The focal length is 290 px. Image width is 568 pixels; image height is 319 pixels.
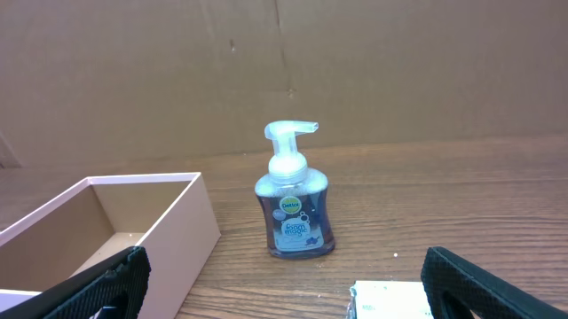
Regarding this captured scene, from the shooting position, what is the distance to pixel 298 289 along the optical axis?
311 mm

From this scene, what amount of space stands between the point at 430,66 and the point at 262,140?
1.205 feet

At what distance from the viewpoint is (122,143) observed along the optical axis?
73.0 centimetres

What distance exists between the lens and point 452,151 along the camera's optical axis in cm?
53.8

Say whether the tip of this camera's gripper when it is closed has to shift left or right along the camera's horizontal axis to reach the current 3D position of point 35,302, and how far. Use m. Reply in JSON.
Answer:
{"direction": "left", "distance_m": 0.052}

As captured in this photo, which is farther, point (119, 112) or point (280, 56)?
point (119, 112)

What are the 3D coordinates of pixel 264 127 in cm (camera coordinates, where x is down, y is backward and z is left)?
(-6.9, -64.0, 3.9)

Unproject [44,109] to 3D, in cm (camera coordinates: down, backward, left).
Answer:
(-12.4, -72.4, 60.1)

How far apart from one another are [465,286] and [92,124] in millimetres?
839

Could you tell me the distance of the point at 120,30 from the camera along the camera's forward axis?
59.7 cm

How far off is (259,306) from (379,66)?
0.457m

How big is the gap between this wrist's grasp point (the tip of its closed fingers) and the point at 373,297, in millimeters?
199

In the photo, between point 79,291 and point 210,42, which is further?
point 210,42

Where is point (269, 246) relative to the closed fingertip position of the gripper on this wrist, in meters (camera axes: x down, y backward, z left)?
(0.075, -0.262, 0.015)

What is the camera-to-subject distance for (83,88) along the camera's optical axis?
26.62 inches

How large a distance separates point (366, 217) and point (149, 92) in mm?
540

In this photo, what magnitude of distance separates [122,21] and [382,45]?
0.521 meters

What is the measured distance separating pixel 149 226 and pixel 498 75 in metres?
0.647

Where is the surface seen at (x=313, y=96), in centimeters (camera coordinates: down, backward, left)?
(-12.7, -58.9, -6.6)

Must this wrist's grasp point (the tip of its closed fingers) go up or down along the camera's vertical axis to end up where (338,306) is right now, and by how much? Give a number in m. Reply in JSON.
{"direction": "down", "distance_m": 0.113}

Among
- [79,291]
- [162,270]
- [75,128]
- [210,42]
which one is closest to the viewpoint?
[79,291]

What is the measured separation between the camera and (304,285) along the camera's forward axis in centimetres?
31.4

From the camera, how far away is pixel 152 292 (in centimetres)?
26.9

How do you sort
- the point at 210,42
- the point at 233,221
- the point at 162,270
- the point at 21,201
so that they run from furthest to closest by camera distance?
1. the point at 21,201
2. the point at 210,42
3. the point at 233,221
4. the point at 162,270

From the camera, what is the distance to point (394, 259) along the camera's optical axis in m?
0.328

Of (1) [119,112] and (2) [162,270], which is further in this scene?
(1) [119,112]

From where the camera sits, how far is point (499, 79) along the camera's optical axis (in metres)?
0.515
